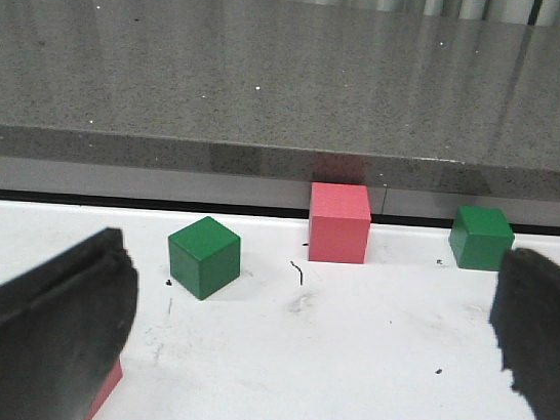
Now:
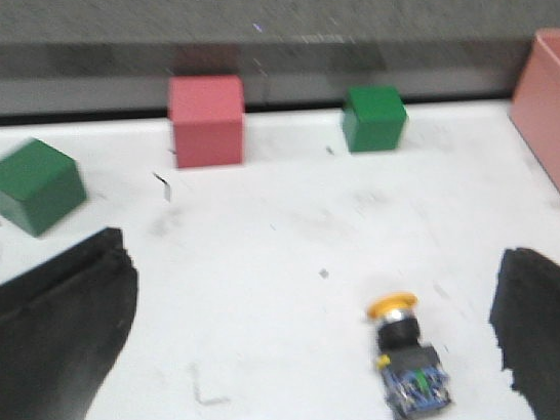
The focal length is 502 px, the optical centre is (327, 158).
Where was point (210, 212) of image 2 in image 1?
[335, 299]
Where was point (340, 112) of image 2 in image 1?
[449, 229]
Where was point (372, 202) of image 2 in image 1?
[481, 310]
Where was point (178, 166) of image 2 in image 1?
[310, 258]
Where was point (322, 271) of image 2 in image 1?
[437, 369]
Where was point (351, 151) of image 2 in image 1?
[459, 265]
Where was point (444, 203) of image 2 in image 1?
hidden
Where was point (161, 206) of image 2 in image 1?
[296, 289]
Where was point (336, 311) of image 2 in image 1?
[452, 406]
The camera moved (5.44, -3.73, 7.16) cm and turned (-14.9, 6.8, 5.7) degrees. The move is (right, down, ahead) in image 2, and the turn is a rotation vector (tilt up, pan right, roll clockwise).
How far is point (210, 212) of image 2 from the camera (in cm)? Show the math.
Same point in image 1: (335, 299)
Lens distortion: small
Corrected for the turn = (335, 299) rotated by (14.9, -6.8, -5.7) degrees = (283, 167)
Parallax in x = 283 - 210 = 73 px
Pixels from centre = 283 - 327 = -44 px
Depth = (focal length * move right - pixels from centre * move ahead) / parallax = (502 * 5.44 - (-44) * 7.16) / 73 = (2730.88 - (-315.04)) / 73 = 3045.92 / 73 = 41.7 cm
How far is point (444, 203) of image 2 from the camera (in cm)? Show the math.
Same point in image 1: hidden, so can't triangulate
Depth: about 45.9 cm
